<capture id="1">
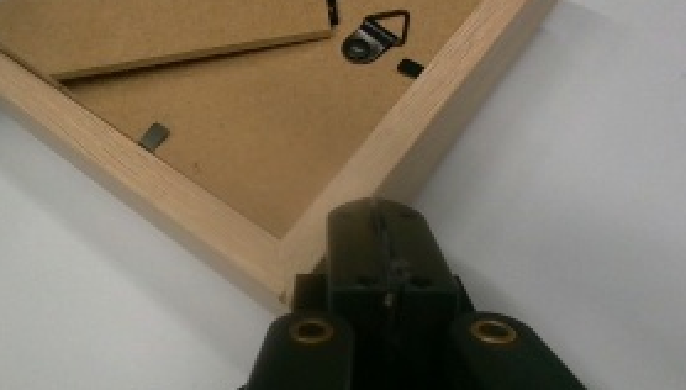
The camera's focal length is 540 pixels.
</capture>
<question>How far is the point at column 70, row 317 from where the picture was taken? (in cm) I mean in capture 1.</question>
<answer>12.9 centimeters</answer>
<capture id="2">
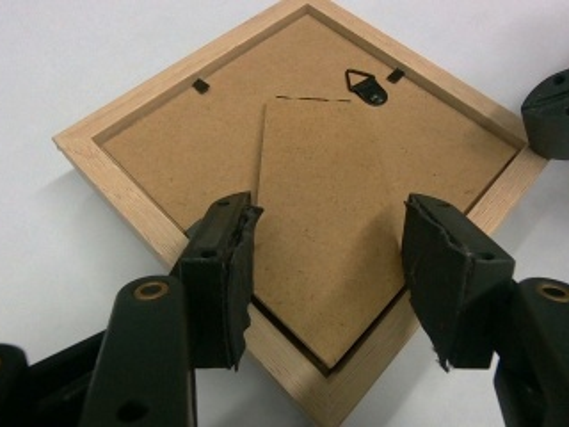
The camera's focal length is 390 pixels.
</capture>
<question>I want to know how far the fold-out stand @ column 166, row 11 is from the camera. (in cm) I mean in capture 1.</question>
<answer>13.7 centimeters</answer>
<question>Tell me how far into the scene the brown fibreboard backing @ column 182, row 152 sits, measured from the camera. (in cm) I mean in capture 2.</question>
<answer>12.8 centimeters</answer>
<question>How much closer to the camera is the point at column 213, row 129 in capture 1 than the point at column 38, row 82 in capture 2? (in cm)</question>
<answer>5.7 centimeters</answer>
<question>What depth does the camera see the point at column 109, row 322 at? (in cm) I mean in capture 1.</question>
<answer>12.8 centimeters</answer>
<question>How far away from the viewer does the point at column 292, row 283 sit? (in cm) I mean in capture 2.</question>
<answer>9.7 centimeters</answer>
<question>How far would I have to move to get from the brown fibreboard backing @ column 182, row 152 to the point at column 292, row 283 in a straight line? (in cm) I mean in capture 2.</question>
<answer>6.0 centimeters</answer>
